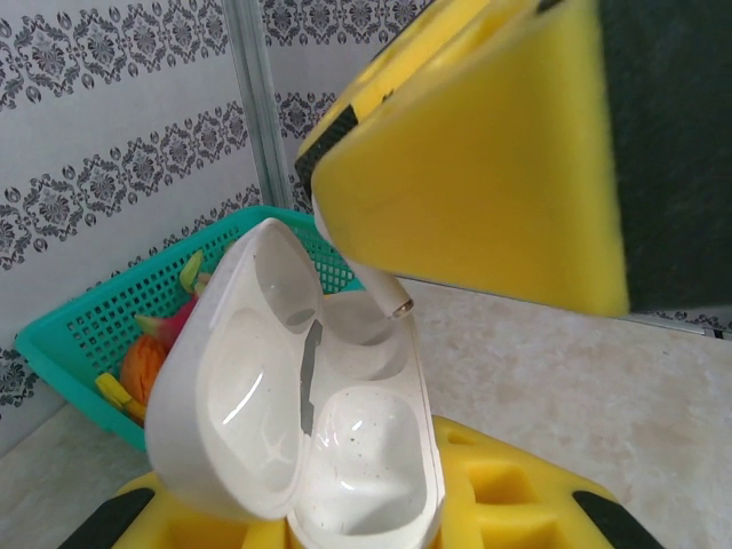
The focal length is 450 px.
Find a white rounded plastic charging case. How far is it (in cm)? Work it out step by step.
Pixel: (288, 406)
Endpoints: (181, 334), (441, 476)
Size in the image = √((441 - 181)² + (476 - 334)²) = 296 px
Physical size ≈ 3.9 cm
Depth = focal length × physical size / size in the image = 450 × 3.9 / 296 = 5.9 cm
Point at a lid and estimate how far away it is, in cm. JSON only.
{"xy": [227, 428], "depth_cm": 5.0}
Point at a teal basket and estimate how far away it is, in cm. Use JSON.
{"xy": [80, 342], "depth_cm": 49.3}
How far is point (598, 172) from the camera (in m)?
0.043
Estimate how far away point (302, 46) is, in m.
0.626
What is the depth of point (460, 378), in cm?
49.5
